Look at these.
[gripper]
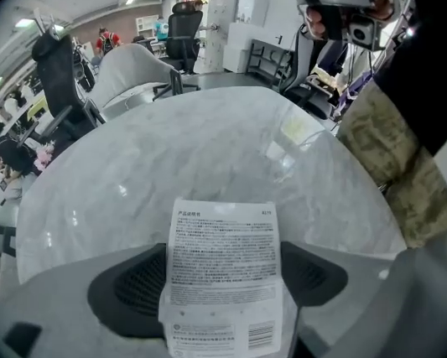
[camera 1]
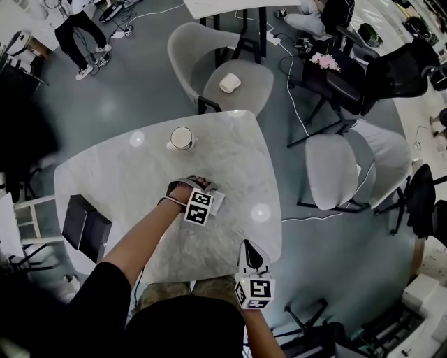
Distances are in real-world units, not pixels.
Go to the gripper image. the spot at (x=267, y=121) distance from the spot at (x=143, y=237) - 244 millimetres
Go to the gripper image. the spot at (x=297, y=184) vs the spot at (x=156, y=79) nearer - The spot at (x=297, y=184)
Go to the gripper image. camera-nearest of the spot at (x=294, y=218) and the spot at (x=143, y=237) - The spot at (x=143, y=237)
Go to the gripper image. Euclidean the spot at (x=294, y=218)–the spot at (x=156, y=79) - 975 millimetres
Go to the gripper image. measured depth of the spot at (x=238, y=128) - 189 millimetres
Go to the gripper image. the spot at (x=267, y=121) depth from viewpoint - 208 millimetres
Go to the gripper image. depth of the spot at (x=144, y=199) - 121 millimetres
